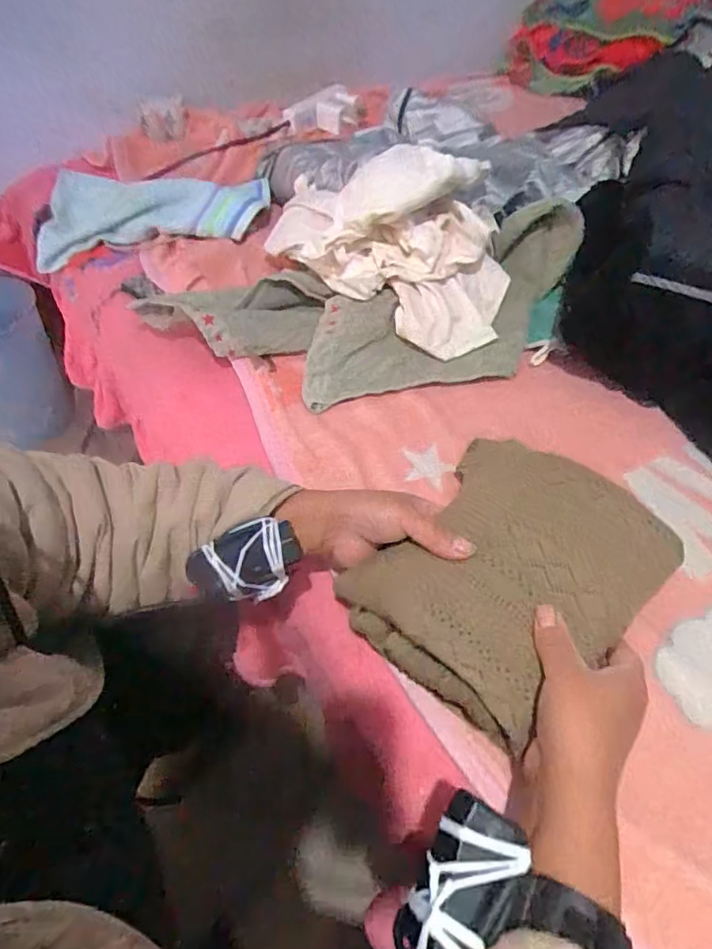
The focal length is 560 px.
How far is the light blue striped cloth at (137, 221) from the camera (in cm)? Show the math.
Endpoints: (47, 206), (270, 206)
True span ≈ 34.6 cm
Span in pixels = 270 - 47 = 223 px
Distance from the camera = focal length · true span / span in pixels = 560 · 34.6 / 223 = 86.9 cm
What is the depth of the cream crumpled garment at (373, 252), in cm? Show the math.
Endpoints: (265, 248), (491, 248)
True span ≈ 28.5 cm
Span in pixels = 491 - 265 = 226 px
Distance from the camera = focal length · true span / span in pixels = 560 · 28.5 / 226 = 70.6 cm
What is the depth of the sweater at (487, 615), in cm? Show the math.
Endpoints: (599, 473), (413, 681)
True span ≈ 21.1 cm
Span in pixels = √((599 - 413)² + (681 - 473)²) = 279 px
Distance from the camera = focal length · true span / span in pixels = 560 · 21.1 / 279 = 42.4 cm
